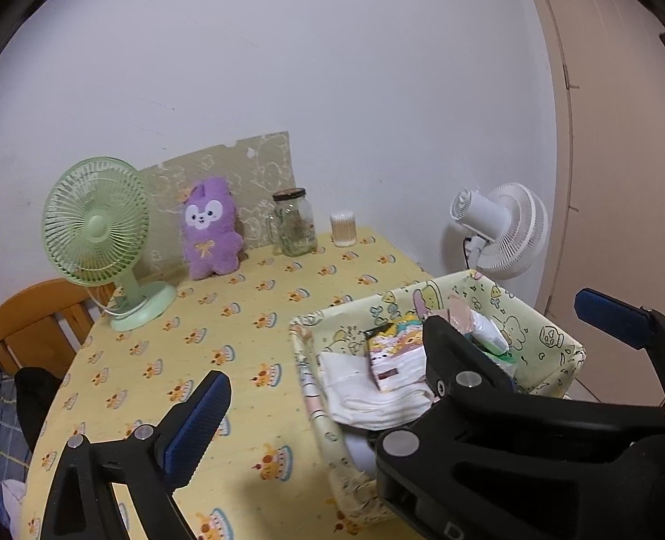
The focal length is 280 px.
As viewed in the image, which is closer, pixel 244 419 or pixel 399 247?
pixel 244 419

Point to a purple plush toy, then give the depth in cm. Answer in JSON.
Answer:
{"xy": [211, 229], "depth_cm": 56.0}

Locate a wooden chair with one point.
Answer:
(33, 322)

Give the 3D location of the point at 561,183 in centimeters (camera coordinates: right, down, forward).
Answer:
(93.2, -38.7, 83.0)

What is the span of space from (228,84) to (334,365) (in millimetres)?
661

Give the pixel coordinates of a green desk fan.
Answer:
(97, 236)

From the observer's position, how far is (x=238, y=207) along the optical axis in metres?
0.661

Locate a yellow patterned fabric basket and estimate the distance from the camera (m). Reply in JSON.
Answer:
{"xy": [543, 336], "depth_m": 0.178}

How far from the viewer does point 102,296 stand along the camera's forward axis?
58.0cm

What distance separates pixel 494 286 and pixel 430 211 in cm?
62.3

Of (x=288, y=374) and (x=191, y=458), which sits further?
(x=288, y=374)

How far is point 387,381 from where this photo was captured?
0.177 metres

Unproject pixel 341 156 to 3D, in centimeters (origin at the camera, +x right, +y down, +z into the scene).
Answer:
(2.0, -29.1, 68.0)

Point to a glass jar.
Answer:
[295, 222]

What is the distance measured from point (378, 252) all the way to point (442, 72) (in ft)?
1.976

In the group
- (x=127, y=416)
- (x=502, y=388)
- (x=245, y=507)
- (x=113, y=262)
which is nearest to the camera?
(x=502, y=388)

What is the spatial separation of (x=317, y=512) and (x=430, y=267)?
32.84 inches

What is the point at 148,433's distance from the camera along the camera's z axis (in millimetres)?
61

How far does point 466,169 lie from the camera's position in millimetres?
785

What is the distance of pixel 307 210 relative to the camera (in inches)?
23.61

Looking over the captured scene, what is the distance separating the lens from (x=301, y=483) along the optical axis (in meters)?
0.183

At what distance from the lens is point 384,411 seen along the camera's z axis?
16.2cm

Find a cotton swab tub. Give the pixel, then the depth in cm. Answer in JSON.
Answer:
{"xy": [344, 229], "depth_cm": 62.5}
